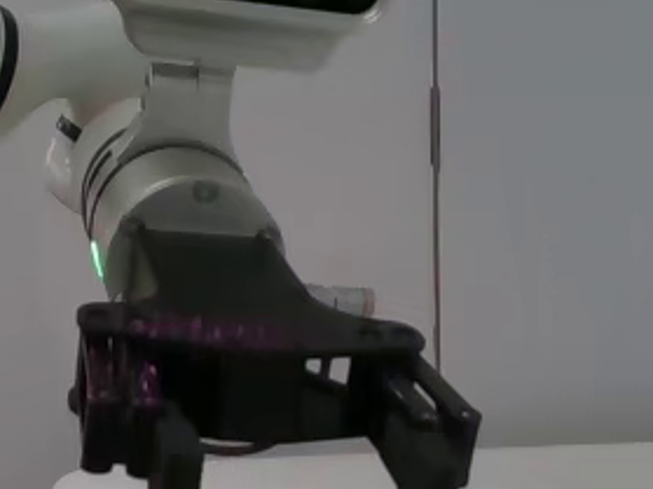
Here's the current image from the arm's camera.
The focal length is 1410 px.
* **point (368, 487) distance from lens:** 77.1 centimetres.
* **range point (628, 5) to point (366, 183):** 16.9 centimetres.
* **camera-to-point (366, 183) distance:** 80.8 centimetres.
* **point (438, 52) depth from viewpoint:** 78.9 centimetres.
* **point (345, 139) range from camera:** 80.1 centimetres.
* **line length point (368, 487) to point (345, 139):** 19.5 centimetres.
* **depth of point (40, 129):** 79.0 centimetres.
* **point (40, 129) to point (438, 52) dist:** 22.5 centimetres.
